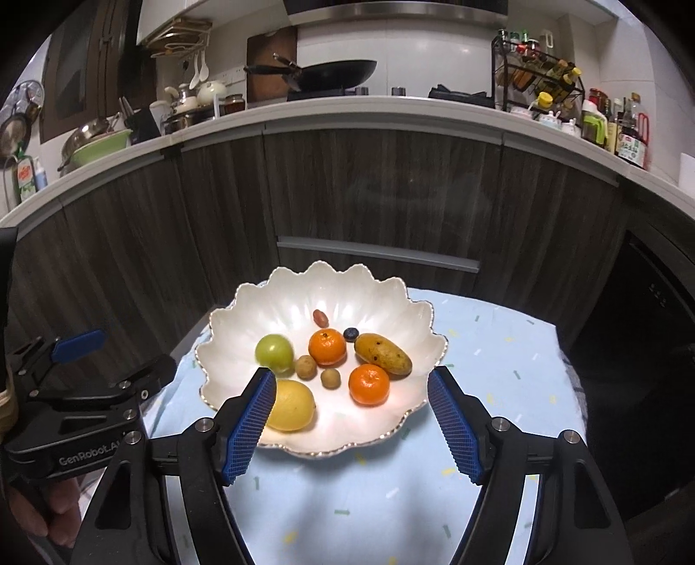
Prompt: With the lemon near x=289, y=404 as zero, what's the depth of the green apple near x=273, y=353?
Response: 0.061 metres.

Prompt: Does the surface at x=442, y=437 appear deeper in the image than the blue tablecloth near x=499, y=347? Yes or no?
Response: No.

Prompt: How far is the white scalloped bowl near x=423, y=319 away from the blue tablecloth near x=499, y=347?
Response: 0.138 metres.

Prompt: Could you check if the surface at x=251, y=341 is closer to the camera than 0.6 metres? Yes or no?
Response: Yes.

